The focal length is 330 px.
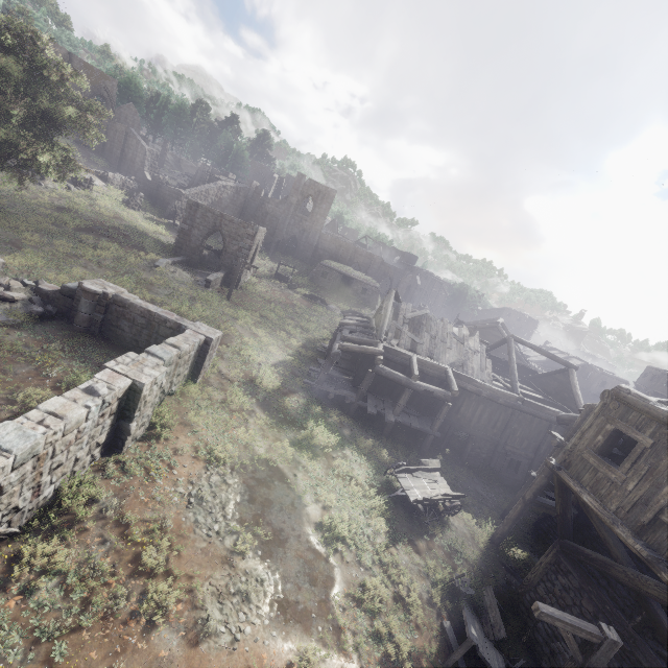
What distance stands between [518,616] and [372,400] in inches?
422

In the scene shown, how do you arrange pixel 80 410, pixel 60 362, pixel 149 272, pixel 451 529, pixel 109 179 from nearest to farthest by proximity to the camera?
1. pixel 80 410
2. pixel 60 362
3. pixel 451 529
4. pixel 149 272
5. pixel 109 179

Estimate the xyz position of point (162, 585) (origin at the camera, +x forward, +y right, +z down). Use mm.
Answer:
(7543, -3878, 5669)

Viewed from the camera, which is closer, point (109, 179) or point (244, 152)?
point (109, 179)

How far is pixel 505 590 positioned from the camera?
1265cm

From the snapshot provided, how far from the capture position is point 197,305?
2052cm

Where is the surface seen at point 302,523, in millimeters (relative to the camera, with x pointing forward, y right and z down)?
(11055, -1054, 6270)

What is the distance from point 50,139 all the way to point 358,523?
984 inches

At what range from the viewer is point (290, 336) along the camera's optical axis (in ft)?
85.3

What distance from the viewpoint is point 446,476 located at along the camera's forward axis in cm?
1784

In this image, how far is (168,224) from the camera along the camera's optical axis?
37719 millimetres

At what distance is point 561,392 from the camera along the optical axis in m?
23.8

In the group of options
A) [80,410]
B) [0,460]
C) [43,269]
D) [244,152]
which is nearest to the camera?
[0,460]

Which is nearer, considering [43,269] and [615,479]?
[615,479]

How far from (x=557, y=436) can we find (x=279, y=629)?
11.8 m

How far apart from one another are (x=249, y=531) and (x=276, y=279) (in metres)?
31.2

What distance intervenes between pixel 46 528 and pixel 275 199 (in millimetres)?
45854

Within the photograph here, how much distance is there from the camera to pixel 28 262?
16.5 metres

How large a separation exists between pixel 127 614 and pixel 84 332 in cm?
1129

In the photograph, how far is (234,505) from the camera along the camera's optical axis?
34.2 feet

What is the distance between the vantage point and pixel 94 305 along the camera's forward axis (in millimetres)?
14078

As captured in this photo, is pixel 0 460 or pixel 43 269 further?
pixel 43 269

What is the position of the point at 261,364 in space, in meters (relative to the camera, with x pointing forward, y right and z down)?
(18.44, -4.00, 1.70)
